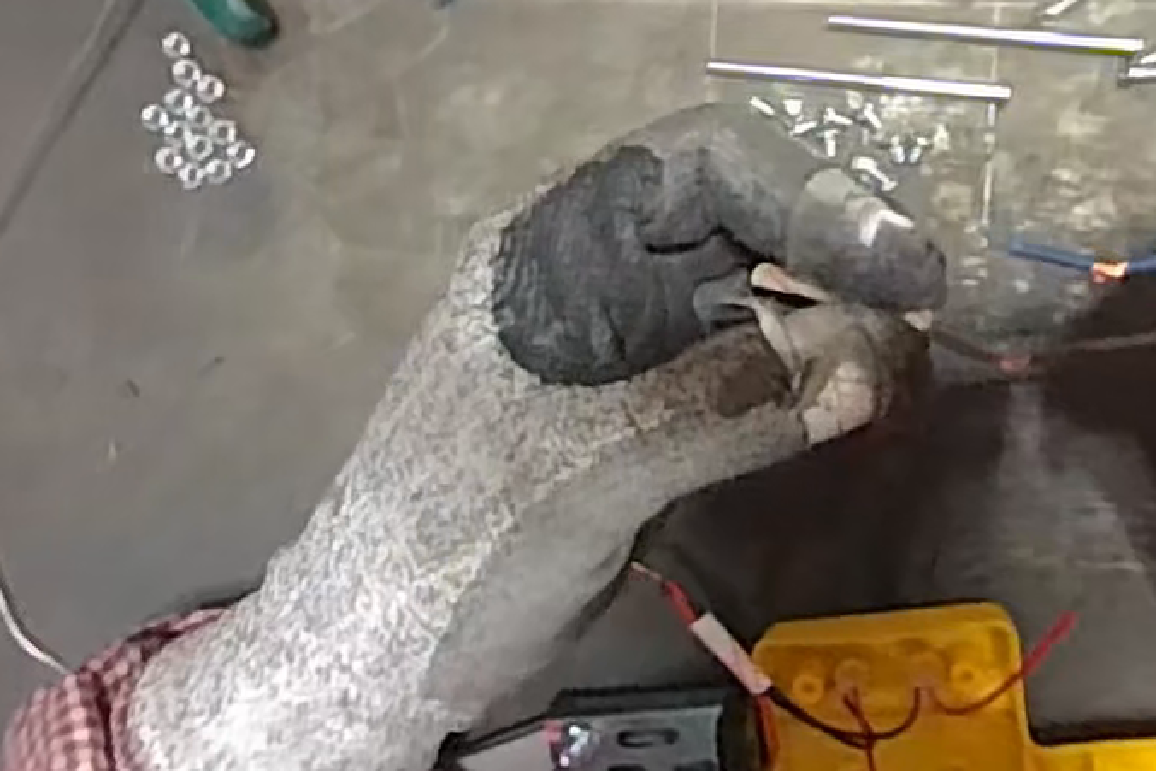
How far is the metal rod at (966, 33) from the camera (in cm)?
30.1
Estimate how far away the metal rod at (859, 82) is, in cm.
30.6
